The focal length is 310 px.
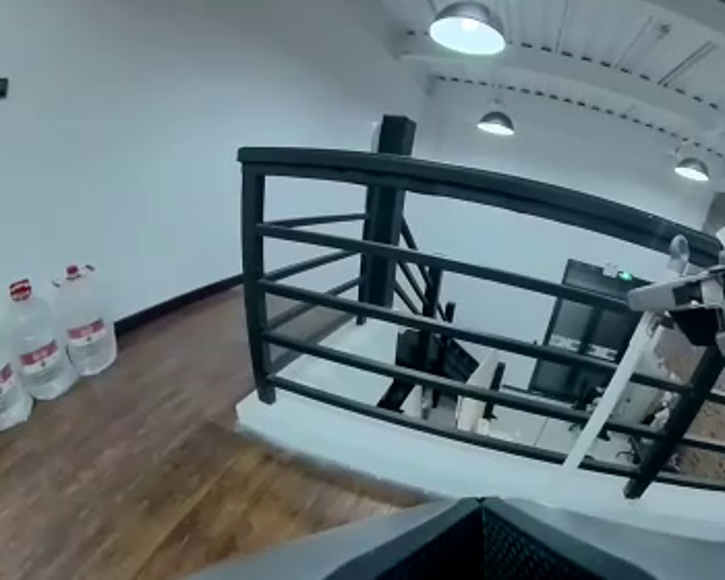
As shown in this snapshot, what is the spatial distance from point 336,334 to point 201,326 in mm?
939

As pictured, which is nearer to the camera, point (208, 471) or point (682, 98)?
point (208, 471)

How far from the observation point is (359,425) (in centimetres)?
110.2

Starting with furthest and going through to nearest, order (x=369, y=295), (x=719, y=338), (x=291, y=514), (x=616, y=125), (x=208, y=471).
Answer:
1. (x=616, y=125)
2. (x=369, y=295)
3. (x=208, y=471)
4. (x=291, y=514)
5. (x=719, y=338)

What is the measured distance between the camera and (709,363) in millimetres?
480

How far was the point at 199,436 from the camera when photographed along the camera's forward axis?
3.828 feet

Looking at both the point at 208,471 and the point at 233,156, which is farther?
the point at 233,156

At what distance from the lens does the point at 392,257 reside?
840 mm

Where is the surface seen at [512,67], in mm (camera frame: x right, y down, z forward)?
(1633, -2915, 3344)

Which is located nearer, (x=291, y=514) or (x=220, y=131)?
(x=291, y=514)

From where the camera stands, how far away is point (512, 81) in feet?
14.645

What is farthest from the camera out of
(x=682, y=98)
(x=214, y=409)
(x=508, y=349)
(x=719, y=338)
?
(x=682, y=98)

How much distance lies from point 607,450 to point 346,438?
6010mm

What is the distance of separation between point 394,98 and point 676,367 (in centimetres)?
651.2

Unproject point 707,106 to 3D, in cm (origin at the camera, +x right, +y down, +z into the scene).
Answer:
(395.0, -268.2, 220.5)

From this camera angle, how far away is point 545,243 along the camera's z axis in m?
5.174

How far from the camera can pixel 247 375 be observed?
1571 mm

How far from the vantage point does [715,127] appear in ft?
7.238

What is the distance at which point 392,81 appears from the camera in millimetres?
4102

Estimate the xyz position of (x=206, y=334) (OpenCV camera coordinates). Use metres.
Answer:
(-0.973, 0.245, 1.969)

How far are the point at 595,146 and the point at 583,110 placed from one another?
26.41 inches

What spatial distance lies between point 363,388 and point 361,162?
1.438 meters

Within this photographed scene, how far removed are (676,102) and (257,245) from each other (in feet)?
15.801
